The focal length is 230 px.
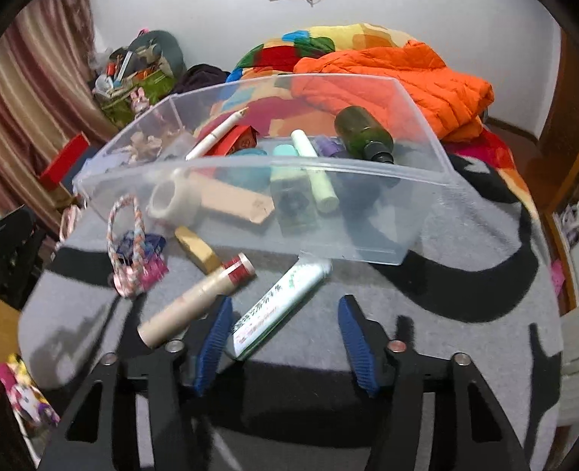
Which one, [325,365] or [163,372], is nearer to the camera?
[163,372]

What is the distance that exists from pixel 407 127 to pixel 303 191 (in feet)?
0.331

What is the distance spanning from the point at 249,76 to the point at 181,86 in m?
0.398

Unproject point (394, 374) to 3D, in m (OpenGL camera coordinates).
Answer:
(0.035, -0.046, -0.062)

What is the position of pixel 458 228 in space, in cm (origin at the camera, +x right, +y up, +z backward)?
(12.8, 0.6, -14.4)

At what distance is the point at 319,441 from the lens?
7.8 cm

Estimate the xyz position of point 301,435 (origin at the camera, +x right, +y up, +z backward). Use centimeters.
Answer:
(0.7, -9.5, -8.1)

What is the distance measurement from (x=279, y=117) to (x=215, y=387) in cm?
24.2

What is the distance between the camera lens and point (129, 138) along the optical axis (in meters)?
0.181

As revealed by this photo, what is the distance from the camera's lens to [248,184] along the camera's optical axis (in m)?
0.106

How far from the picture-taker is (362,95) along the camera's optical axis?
0.618ft

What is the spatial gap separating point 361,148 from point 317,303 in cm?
12.4

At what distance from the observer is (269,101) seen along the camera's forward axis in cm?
21.3

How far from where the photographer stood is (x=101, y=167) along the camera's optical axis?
0.509 feet

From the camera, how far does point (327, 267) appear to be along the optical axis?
0.442ft

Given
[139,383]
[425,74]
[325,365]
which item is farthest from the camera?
[425,74]

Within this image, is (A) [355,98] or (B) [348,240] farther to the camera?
(A) [355,98]

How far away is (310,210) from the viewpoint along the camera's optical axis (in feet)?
0.368

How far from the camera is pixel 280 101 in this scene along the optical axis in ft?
0.693

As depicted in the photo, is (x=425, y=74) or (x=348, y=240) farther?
(x=425, y=74)

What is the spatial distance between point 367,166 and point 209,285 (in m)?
0.104

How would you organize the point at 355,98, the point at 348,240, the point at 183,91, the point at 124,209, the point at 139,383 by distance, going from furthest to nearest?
the point at 183,91
the point at 355,98
the point at 124,209
the point at 348,240
the point at 139,383

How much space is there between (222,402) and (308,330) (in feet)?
0.203
